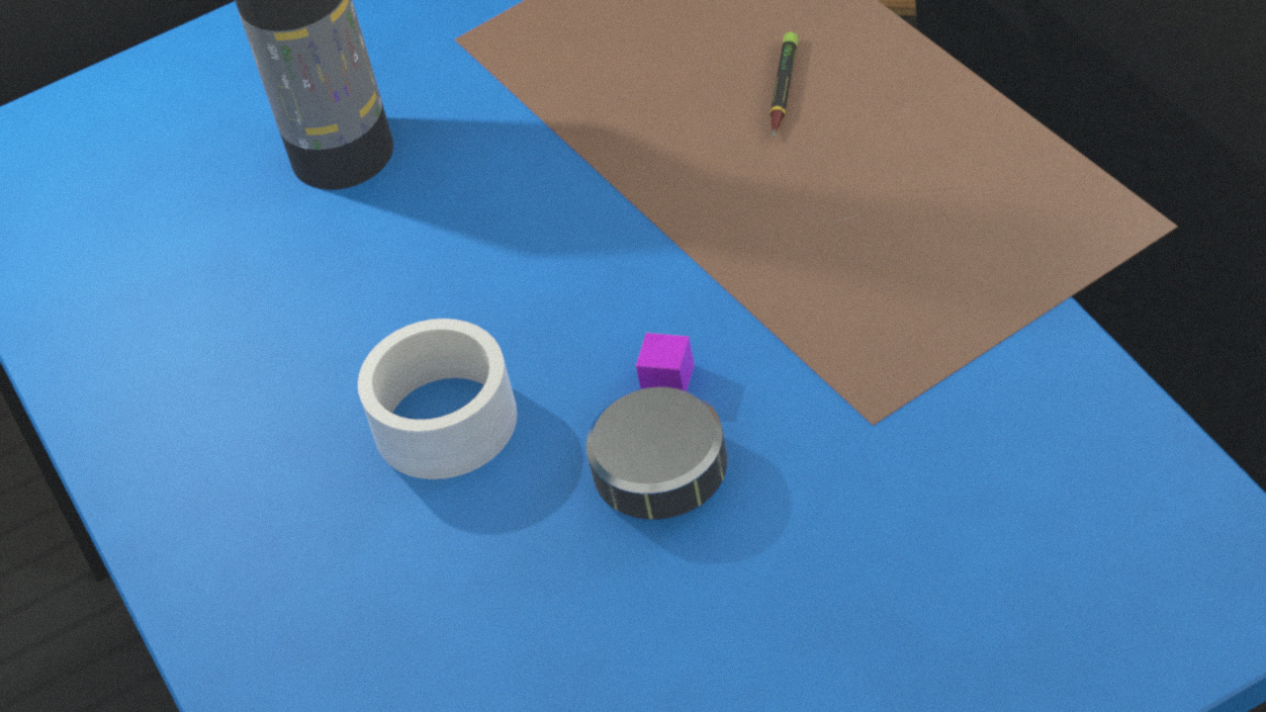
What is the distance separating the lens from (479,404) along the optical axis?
1.53 metres

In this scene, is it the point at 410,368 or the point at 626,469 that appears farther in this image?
the point at 410,368

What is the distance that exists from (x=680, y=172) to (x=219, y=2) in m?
0.53

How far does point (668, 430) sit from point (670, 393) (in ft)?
0.10

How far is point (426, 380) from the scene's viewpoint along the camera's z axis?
1617 millimetres

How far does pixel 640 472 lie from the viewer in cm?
149.8

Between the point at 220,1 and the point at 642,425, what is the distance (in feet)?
2.35

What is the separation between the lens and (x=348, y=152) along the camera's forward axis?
173.2 cm

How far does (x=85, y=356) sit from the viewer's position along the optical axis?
66.14 inches

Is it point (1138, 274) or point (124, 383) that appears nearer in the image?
point (124, 383)

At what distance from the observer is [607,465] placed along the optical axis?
150.5 cm

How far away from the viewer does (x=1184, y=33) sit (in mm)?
1880

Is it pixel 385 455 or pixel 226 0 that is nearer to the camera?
pixel 385 455

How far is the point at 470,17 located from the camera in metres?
1.86

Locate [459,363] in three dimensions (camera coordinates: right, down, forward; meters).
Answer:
(-0.113, 0.005, 1.606)

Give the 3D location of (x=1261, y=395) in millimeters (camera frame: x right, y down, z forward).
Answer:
(521, 32, 2040)

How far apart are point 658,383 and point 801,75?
1.013 feet
